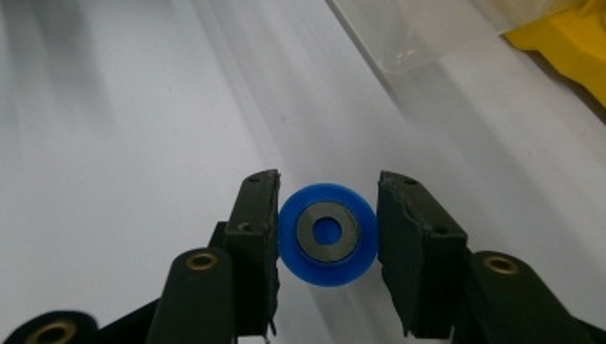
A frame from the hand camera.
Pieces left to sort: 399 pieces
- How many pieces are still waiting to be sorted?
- 399 pieces
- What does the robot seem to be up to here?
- gripping a small round object
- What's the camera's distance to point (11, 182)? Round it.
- 15 centimetres
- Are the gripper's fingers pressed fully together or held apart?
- The fingers are held apart, with a round object between them.
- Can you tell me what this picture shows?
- Two black gripper fingers are on either side of a round blue object with a grey ring in it, above a white surface with a clear plastic container and something yellow near the top right.
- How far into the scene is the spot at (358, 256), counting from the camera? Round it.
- 8 centimetres
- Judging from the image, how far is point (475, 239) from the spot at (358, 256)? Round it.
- 8 centimetres
